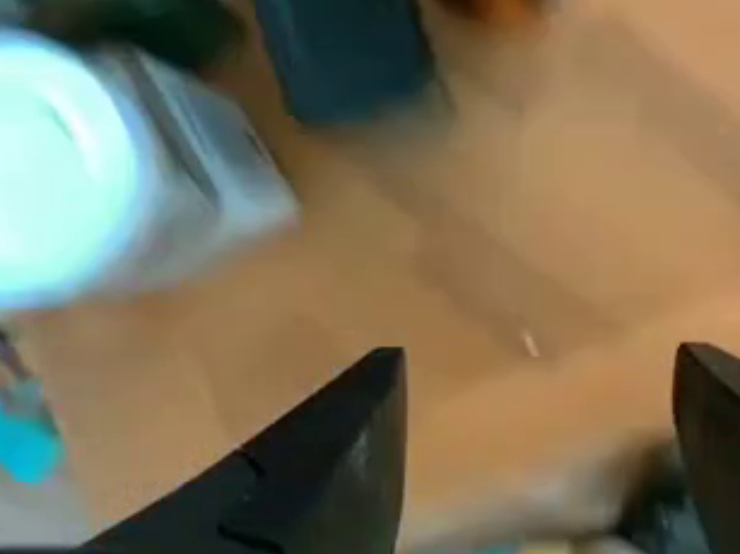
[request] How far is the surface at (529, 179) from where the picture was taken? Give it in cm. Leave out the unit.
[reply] 23.6
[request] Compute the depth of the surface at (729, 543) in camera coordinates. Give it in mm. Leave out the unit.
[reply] 85
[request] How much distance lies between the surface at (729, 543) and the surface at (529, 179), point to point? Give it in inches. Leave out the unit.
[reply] 6.4
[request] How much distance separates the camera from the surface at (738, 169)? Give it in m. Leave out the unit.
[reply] 0.225
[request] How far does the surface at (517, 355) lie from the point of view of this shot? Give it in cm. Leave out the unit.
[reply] 24.1
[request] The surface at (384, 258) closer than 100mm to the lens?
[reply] no
